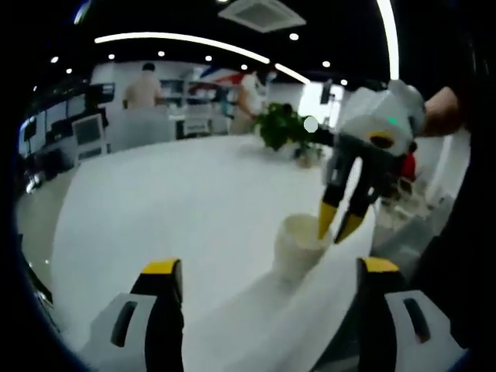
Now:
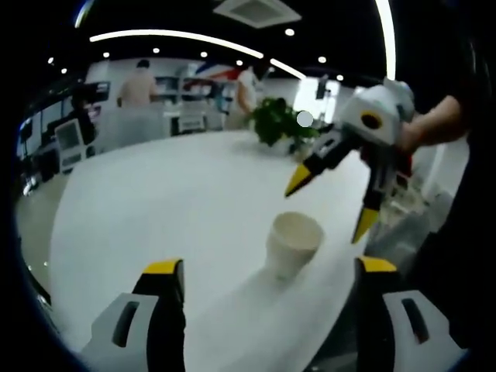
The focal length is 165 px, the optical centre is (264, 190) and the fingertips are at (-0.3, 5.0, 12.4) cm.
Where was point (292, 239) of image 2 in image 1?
[301, 239]
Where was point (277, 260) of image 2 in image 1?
[284, 263]
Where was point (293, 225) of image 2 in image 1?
[302, 225]
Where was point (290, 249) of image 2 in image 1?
[299, 250]
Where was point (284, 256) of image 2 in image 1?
[291, 259]
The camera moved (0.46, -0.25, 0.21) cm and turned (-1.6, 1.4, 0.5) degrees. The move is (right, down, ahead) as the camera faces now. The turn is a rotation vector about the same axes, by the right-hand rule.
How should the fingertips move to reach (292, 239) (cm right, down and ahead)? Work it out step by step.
Same point in image 1: (301, 239)
Lens distortion: small
Corrected for the turn = (301, 239) rotated by (1.6, -1.4, -0.5) degrees = (297, 233)
Parallax in y = 233 - 239 = -6 px, too small to triangulate
Estimated depth ≈ 22.6 cm
Right of the camera ≈ 4.0 cm
Down from the camera ≈ 7.0 cm
From the fingertips = (right, down, depth) - fingertips = (4.0, 7.0, 22.6) - (-0.3, 5.0, 12.4) = (4.3, 2.0, 10.2) cm
Between the fingers? no
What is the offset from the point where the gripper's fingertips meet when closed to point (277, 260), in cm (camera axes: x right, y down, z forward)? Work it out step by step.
Same point in image 1: (284, 263)
Lens distortion: small
Corrected for the turn = (284, 263) rotated by (1.6, -1.4, -0.5) degrees = (280, 257)
Parallax in x = 280 - 277 = 3 px, too small to triangulate
Estimated depth ≈ 20.7 cm
Right of the camera ≈ 1.7 cm
Down from the camera ≈ 9.3 cm
From the fingertips = (right, down, depth) - fingertips = (1.7, 9.3, 20.7) - (-0.3, 5.0, 12.4) = (2.0, 4.3, 8.3) cm
Between the fingers? no
